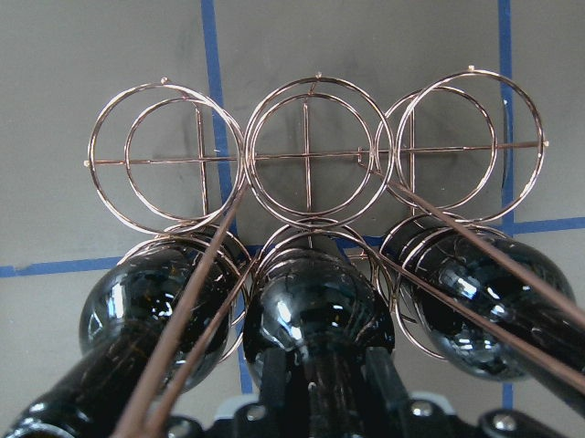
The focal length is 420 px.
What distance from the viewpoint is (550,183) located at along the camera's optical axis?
1.188ft

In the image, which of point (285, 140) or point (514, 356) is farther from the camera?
point (285, 140)

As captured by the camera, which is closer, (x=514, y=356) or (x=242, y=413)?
(x=242, y=413)

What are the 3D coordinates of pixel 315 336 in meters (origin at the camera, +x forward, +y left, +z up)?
(0.169, -0.007, -0.048)

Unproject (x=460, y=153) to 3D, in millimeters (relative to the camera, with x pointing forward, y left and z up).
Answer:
(356, -137, 53)

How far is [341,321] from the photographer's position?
17.8 centimetres

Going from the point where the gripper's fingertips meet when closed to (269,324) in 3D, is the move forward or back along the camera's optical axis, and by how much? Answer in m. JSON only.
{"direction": "forward", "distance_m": 0.028}

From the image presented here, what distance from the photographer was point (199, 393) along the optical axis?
0.385 meters

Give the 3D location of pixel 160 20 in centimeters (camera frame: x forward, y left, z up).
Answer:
(33.6, 11.0, 15.6)

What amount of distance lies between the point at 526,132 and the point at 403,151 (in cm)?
10.6

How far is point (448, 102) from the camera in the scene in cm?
35.0

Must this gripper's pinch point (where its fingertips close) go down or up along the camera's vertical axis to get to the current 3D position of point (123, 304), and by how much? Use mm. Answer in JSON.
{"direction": "up", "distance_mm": 20}

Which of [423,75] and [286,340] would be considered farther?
[423,75]

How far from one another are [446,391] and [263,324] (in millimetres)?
275

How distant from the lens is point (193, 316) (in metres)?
0.192

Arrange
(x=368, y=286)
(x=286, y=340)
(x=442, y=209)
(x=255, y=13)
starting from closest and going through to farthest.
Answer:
(x=286, y=340)
(x=368, y=286)
(x=255, y=13)
(x=442, y=209)

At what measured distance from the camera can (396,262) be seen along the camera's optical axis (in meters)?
0.278

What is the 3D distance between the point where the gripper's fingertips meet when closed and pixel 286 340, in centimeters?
2.4

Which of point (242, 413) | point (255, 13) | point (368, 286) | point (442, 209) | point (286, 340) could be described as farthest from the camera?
point (442, 209)

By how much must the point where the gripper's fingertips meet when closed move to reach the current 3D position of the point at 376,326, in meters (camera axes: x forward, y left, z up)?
(0.029, -0.024, 0.011)

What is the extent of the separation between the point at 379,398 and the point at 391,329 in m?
0.072

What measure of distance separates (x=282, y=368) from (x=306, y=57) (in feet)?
0.886

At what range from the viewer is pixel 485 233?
9.29 inches

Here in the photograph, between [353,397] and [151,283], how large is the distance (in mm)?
112

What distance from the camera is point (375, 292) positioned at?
0.202 m

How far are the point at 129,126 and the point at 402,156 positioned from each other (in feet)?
0.749

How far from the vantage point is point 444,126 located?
1.157 feet
